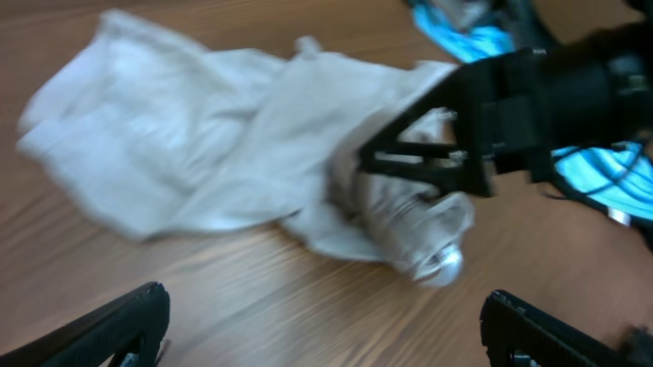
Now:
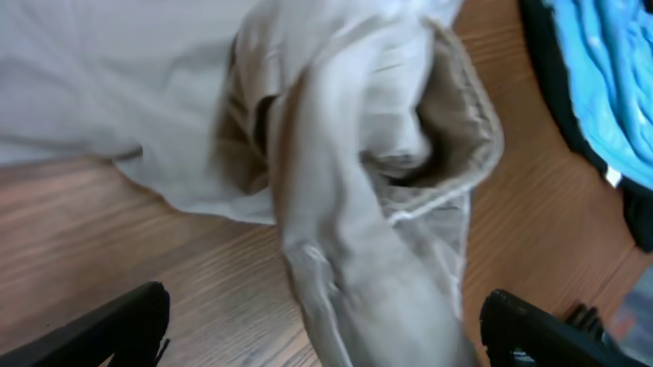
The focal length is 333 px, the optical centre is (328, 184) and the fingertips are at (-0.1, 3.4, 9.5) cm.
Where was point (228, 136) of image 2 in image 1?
[331, 203]
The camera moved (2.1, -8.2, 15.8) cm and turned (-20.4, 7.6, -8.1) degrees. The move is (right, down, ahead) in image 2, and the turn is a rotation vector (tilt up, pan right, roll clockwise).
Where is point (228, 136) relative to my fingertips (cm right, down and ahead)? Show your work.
Same point in image 1: (331, 203)
Lens distortion: small
With the camera's turn undone = (331, 203) rotated by (20.4, -7.6, 8.1) degrees = (291, 78)
Parallax in x = 291 - 228 = 63 px
Pixels from centre = 291 - 328 = -37 px
Depth = (focal length * move right - pixels from centre * move ahead) / parallax = (333 * 2.1 - (-37) * 15.8) / 63 = (699.3 - (-584.6)) / 63 = 1283.9 / 63 = 20.4 cm
Right of the camera = (x - centre x) * depth / focal length = (228 - 328) * 20.4 / 333 = -6.1 cm
Down from the camera = (y - centre y) * depth / focal length = (136 - 184) * 20.4 / 333 = -2.9 cm
From the fingertips = (right, down, depth) - fingertips = (-6.1, -2.9, 20.4) - (-0.1, 3.4, 9.5) = (-6.0, -6.3, 10.9) cm
Between the fingers? no
